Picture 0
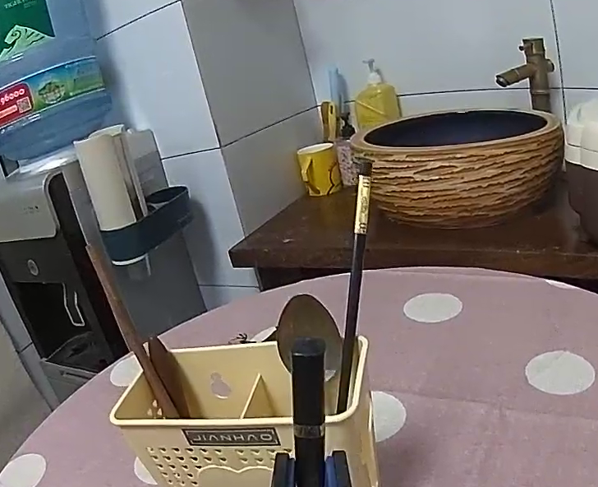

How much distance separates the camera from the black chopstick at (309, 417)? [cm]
11.4 centimeters
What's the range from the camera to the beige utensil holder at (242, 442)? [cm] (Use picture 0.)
24.0 centimeters
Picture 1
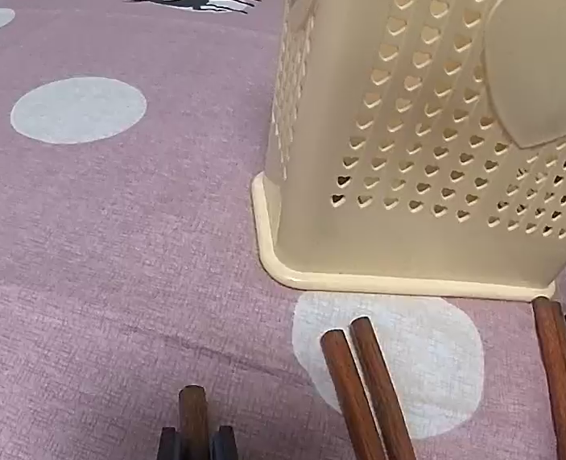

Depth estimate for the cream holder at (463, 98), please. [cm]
12.1 centimeters
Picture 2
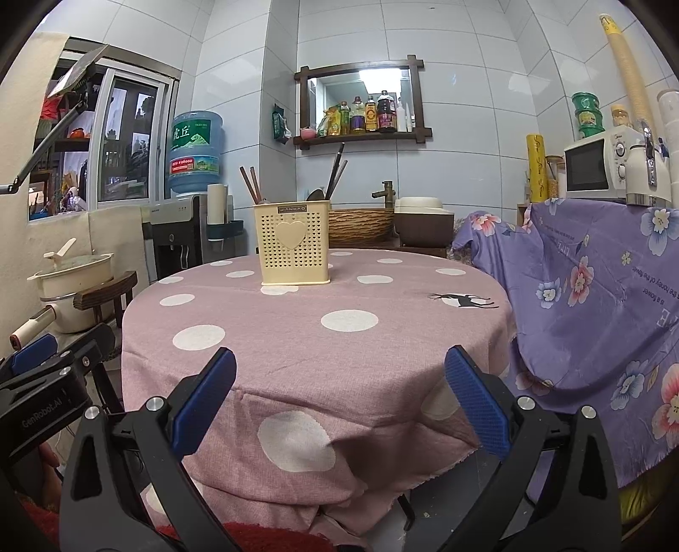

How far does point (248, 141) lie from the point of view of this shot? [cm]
106.1 centimeters
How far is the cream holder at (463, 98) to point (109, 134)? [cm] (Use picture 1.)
15.6 centimeters
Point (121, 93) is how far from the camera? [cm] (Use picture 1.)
24.4 centimeters
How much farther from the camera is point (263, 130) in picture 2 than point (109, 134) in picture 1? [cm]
85.0 centimeters
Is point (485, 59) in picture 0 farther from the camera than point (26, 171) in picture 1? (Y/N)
Y
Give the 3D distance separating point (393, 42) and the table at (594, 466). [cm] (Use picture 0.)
99.3 centimeters
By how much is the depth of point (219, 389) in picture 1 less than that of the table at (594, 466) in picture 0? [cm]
17.7 centimeters
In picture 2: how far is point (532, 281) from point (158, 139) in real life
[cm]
181.8 centimeters
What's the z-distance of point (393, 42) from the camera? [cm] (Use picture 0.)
108.1 centimeters
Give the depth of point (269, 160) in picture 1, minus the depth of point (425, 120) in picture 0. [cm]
-81.6 centimeters
